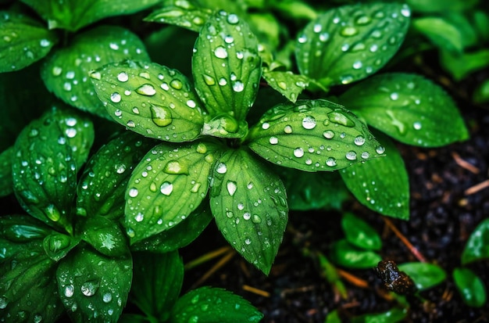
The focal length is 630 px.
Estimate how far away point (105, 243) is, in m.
0.22
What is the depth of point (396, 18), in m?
0.26
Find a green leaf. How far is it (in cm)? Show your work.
Pixel: (312, 137)
Opposite edges: (250, 132), (383, 148)
Span in pixels = sqrt((383 - 250)**2 + (148 - 132)**2) = 134 px
Real span ~ 4.5 cm
Depth = focal length * real span / span in pixels = 630 * 4.5 / 134 = 21.2 cm
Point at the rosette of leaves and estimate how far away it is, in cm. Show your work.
Pixel: (221, 140)
Opposite edges: (99, 98), (380, 154)
Span in pixels = sqrt((380 - 99)**2 + (154 - 98)**2) = 287 px
Real span ~ 9.8 cm
Depth = focal length * real span / span in pixels = 630 * 9.8 / 287 = 21.5 cm
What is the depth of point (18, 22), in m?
0.26
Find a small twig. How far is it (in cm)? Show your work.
Pixel: (405, 240)
Opposite edges: (382, 217), (425, 262)
Span in pixels = sqrt((425 - 382)**2 + (262 - 217)**2) = 62 px
Real span ~ 2.9 cm
Depth = focal length * real span / span in pixels = 630 * 2.9 / 62 = 29.5 cm
